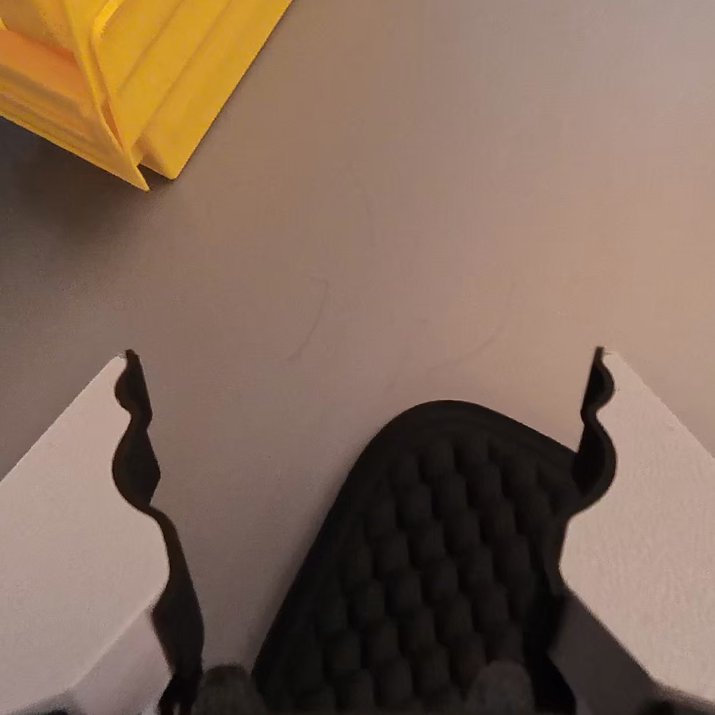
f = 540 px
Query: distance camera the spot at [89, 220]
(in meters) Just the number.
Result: 0.270
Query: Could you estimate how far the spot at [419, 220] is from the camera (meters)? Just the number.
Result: 0.273
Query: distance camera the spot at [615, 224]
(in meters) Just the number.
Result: 0.273
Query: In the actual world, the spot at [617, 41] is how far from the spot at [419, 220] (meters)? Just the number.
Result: 0.150
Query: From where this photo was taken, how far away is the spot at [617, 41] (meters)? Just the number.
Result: 0.295
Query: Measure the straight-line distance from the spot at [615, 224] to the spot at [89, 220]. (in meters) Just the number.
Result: 0.260
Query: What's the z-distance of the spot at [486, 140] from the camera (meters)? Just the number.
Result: 0.282
